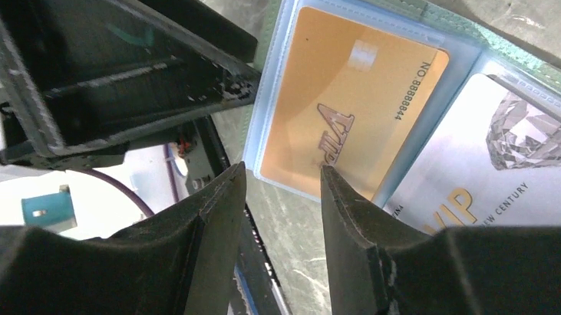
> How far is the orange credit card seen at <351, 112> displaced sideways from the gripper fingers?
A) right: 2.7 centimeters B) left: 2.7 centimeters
A
